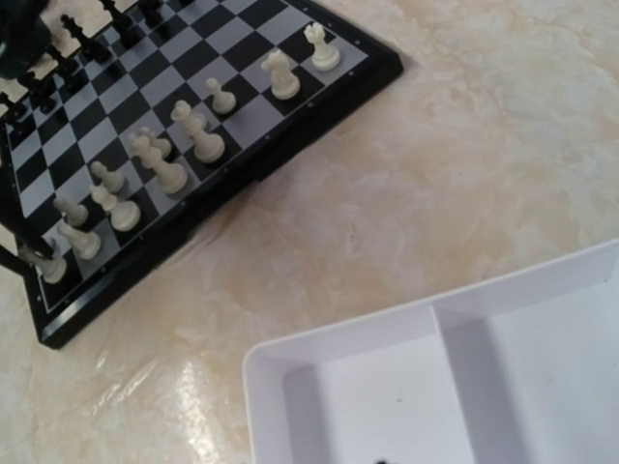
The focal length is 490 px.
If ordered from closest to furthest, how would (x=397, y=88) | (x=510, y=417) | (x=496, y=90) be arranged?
(x=510, y=417), (x=496, y=90), (x=397, y=88)

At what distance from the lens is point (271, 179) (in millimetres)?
293

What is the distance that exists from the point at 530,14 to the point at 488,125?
97 millimetres

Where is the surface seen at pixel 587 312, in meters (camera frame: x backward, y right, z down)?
(-0.195, 0.123, 0.035)

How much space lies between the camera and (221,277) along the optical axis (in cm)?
27.2

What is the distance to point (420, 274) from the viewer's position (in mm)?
232

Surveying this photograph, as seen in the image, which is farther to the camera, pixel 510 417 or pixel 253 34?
pixel 253 34

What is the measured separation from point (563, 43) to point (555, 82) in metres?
0.033

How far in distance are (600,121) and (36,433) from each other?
369 mm

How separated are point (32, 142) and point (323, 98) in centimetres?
26.5

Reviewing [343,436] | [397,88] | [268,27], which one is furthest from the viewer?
[268,27]

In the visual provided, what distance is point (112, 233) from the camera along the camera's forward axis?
295mm

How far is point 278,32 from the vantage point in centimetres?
33.5

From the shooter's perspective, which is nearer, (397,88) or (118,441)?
(118,441)

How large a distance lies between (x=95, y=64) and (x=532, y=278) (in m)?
0.394

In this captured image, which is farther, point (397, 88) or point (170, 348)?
point (397, 88)

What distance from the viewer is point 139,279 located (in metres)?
0.291

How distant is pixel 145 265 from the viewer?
0.286 meters

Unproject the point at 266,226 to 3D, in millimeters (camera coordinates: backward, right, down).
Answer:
(-277, -22, -3)

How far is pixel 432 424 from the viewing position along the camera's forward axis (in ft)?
0.646

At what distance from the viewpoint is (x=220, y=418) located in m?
0.232

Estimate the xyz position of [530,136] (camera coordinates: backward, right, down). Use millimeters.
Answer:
(-245, 119, -51)

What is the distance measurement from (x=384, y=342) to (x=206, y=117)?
18.8 cm
